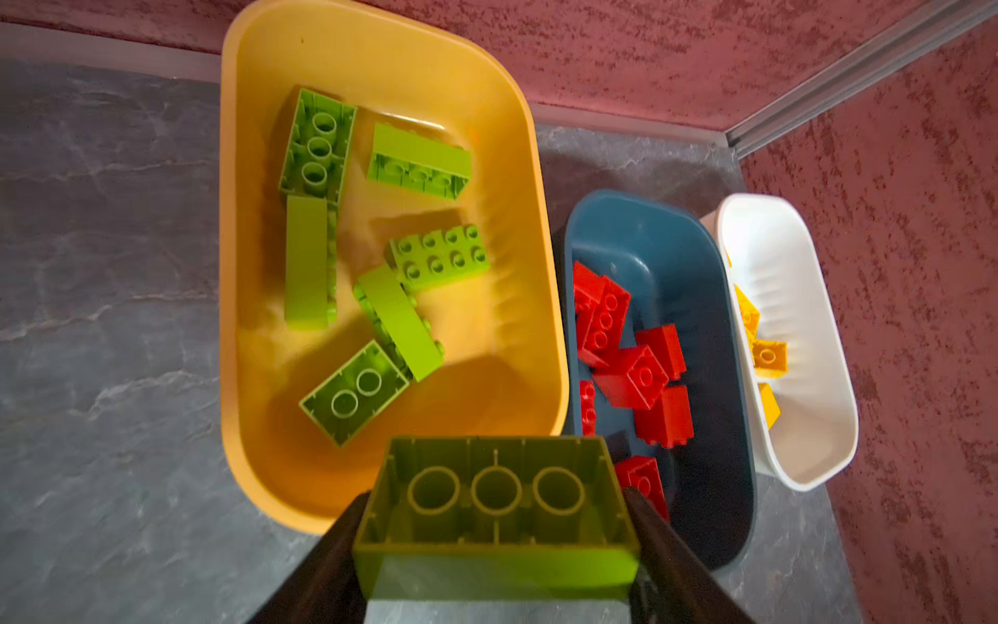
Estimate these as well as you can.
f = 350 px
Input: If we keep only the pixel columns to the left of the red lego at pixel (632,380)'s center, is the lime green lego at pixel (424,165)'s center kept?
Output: Yes
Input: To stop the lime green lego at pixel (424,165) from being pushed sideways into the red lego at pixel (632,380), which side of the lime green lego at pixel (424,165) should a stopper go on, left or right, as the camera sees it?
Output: Right
